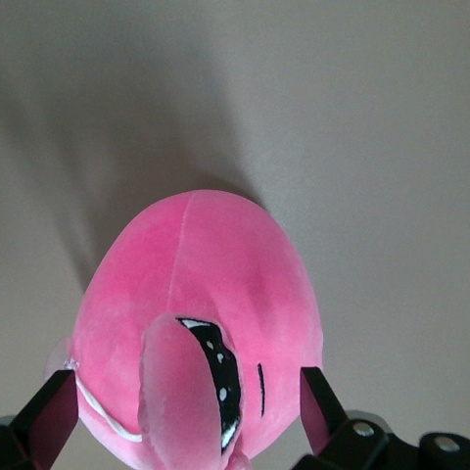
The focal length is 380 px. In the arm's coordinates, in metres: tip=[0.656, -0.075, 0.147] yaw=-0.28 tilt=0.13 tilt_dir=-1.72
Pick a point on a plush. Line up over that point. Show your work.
Plush: pixel (188, 347)
Going straight down, the gripper lands at: (188, 374)
Offset right in the picture ~ 0.001 m
Offset up in the picture ~ 0.019 m
Picture right, in the arm's axes = (cos(yaw), sin(yaw)) = (cos(-0.28), sin(-0.28)) = (0.961, -0.276)
Picture up, in the arm's axes = (-sin(yaw), cos(yaw)) = (0.276, 0.961)
Move = offset right * picture right + offset up * picture up = 0.001 * (0.961, -0.276) + 0.019 * (0.276, 0.961) = (0.006, 0.018) m
Target = tip + move = (0.656, -0.075) + (0.006, 0.018) = (0.662, -0.057) m
Length of the move = sqrt(0.006**2 + 0.018**2) = 0.019 m
Lined up already (within 0.02 m)? 0.019 < 0.02, so yes
